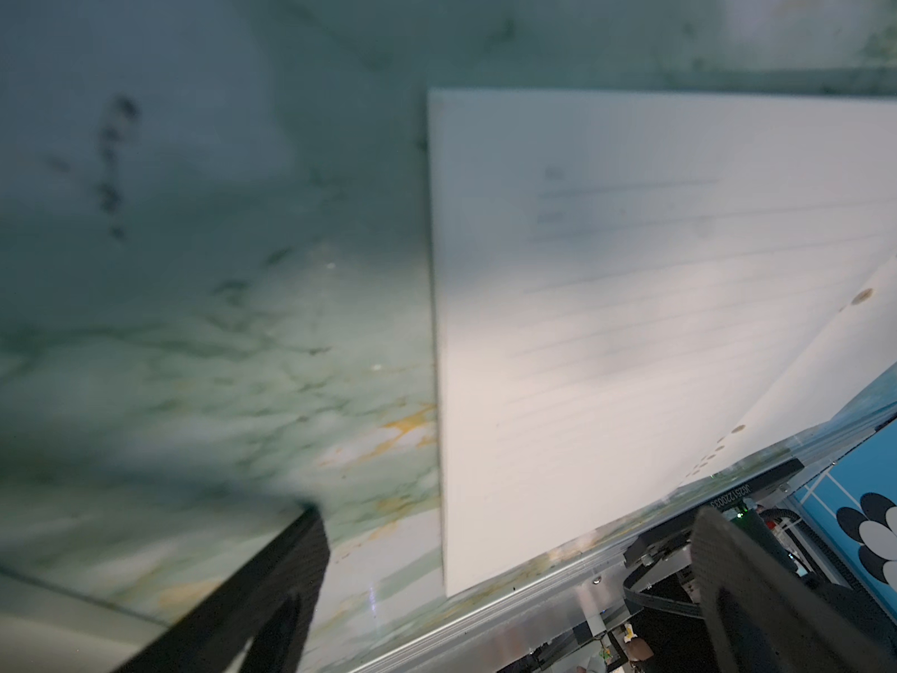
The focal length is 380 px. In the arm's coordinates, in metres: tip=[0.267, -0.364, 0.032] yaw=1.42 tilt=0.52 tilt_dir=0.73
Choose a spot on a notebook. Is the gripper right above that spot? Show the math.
Notebook: at (698, 258)
Where the gripper would land: (474, 462)
Offset right in the image: about 0.054 m
Offset up in the image: about 0.053 m
Image right, in the arm's axes = (cos(yaw), sin(yaw)) = (cos(1.42), sin(1.42)) = (0.150, 0.989)
Image up, in the arm's axes = (-sin(yaw), cos(yaw)) = (-0.989, 0.150)
Move = offset right * image right + offset up * image up = 0.054 * (0.150, 0.989) + 0.053 * (-0.989, 0.150) = (-0.044, 0.061) m
Goal = tip + move = (0.267, -0.364) + (-0.044, 0.061) = (0.223, -0.303) m
Distance to move = sqrt((-0.044)^2 + 0.061^2) = 0.075 m
Lined up (within 0.02 m)? 0.075 >= 0.02, so no
